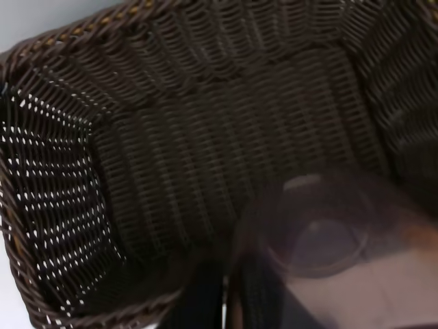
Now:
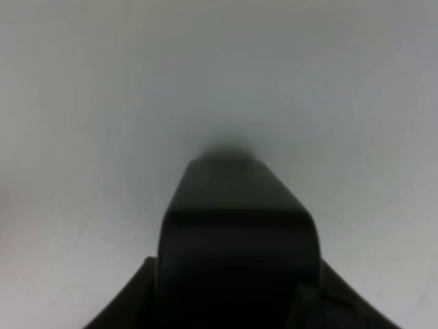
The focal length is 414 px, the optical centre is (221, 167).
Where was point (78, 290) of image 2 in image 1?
out of view
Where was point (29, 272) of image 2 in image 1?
out of view
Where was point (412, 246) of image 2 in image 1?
out of view
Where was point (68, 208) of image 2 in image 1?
out of view
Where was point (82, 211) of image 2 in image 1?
out of view
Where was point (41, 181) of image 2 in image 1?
out of view
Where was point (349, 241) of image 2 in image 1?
out of view
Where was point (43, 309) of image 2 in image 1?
out of view
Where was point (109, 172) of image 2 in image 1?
out of view
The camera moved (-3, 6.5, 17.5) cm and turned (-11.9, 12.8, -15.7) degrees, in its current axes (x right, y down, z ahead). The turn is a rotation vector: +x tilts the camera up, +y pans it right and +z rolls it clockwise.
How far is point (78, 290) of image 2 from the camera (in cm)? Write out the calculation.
Match in image 1: out of view, so can't triangulate
Depth ≈ 19.5 cm
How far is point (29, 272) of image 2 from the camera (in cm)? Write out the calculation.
Match in image 1: out of view, so can't triangulate
Depth ≈ 19.3 cm
